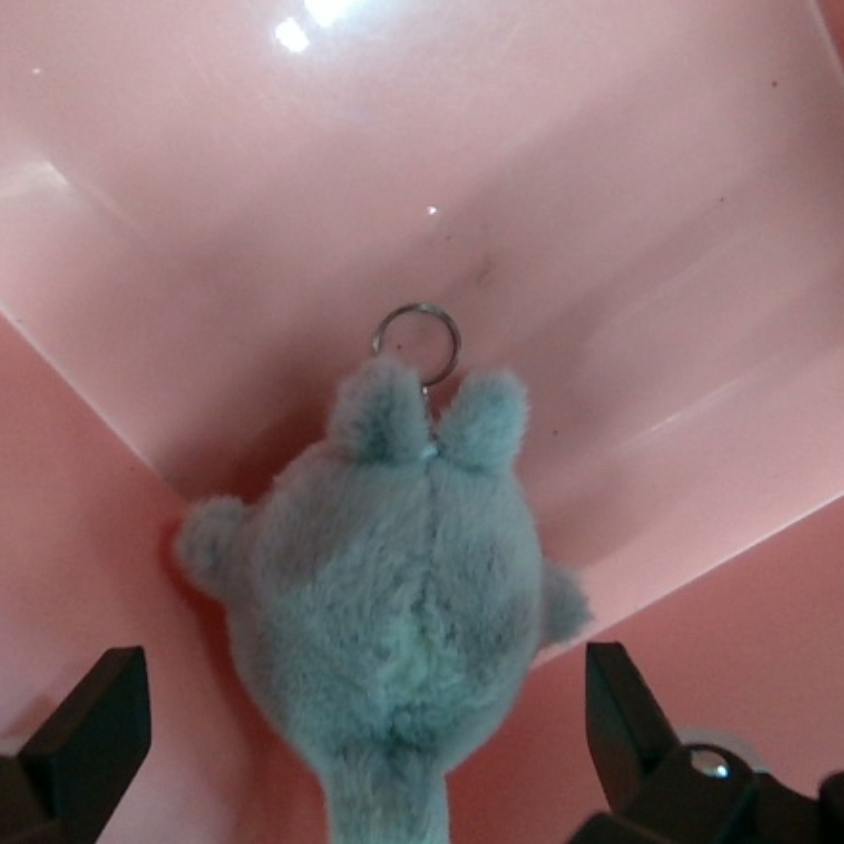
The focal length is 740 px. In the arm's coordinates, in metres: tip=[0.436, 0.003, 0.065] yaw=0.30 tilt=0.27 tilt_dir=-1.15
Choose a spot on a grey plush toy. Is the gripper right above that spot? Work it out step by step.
Grey plush toy: pixel (387, 586)
Spot straight below the gripper: (367, 653)
Offset right in the image ≈ 0.005 m
Offset up in the image ≈ 0.013 m
Image right, in the arm's axes = (cos(yaw), sin(yaw)) = (cos(0.30), sin(0.30)) = (0.955, 0.296)
Image up, in the arm's axes = (-sin(yaw), cos(yaw)) = (-0.296, 0.955)
Move = offset right × image right + offset up × image up = 0.005 × (0.955, 0.296) + 0.013 × (-0.296, 0.955) = (0.001, 0.014) m
New position = tip + move = (0.436, 0.003) + (0.001, 0.014) = (0.437, 0.017) m
Distance to move = √(0.001² + 0.014²) = 0.014 m
Lined up (within 0.02 m)? 0.014 < 0.02, so yes
